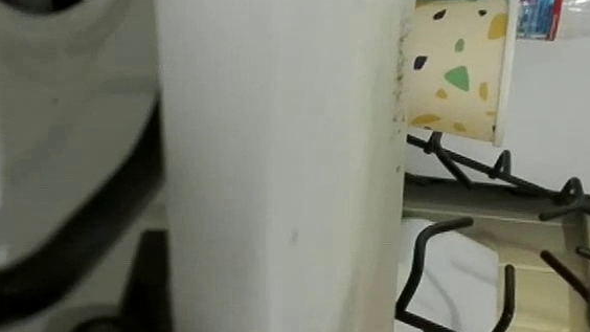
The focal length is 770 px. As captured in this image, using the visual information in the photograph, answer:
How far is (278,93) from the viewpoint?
0.389 feet

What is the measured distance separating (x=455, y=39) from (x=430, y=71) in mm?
21

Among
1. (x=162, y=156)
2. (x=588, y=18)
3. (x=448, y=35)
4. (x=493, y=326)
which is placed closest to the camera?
(x=162, y=156)

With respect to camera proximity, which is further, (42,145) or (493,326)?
(493,326)

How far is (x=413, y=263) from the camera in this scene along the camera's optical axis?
1.806 feet

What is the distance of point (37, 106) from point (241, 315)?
0.256 feet

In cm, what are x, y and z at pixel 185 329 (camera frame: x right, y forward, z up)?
(-1.8, 12.3, -2.6)

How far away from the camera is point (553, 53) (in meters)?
0.676

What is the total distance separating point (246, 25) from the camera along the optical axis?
4.21 inches

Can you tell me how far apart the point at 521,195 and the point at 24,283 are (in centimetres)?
66.8

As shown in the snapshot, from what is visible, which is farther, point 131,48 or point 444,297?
point 444,297

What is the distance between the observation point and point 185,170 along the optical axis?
0.112 m

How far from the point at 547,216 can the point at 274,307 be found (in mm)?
591

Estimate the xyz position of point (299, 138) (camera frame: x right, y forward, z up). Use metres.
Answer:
(0.001, 0.136, 0.005)

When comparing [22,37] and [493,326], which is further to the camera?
[493,326]

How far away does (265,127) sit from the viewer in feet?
0.379

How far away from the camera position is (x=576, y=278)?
0.645 meters

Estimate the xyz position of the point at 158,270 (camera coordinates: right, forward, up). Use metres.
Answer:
(-0.024, 0.133, -0.018)

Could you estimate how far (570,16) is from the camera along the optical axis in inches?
19.16

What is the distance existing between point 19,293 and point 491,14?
0.370 m

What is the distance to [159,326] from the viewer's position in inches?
4.90

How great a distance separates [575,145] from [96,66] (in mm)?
594

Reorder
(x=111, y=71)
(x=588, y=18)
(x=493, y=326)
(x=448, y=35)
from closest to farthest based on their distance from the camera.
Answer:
1. (x=111, y=71)
2. (x=448, y=35)
3. (x=588, y=18)
4. (x=493, y=326)
